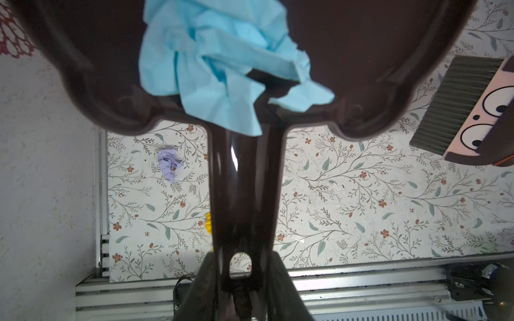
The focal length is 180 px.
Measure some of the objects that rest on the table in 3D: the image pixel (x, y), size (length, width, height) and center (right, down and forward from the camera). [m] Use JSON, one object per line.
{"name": "crumpled purple paper", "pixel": [168, 159], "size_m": [0.068, 0.044, 0.024], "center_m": [-0.194, 0.007, 0.393]}

